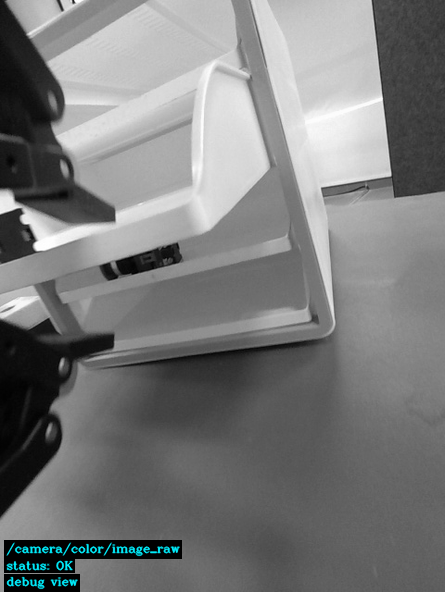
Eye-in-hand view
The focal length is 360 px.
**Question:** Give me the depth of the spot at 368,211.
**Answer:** ~62.2 cm

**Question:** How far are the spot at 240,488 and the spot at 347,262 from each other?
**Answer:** ~32.8 cm

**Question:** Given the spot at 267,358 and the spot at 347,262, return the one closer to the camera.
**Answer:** the spot at 267,358

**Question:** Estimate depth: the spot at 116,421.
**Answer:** ~29.9 cm

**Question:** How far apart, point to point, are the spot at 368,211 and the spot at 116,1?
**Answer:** ~50.1 cm

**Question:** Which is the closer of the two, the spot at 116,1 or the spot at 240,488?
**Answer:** the spot at 240,488

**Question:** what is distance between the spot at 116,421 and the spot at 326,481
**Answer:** ~17.8 cm

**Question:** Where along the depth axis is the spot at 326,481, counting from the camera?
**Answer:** ~19.6 cm

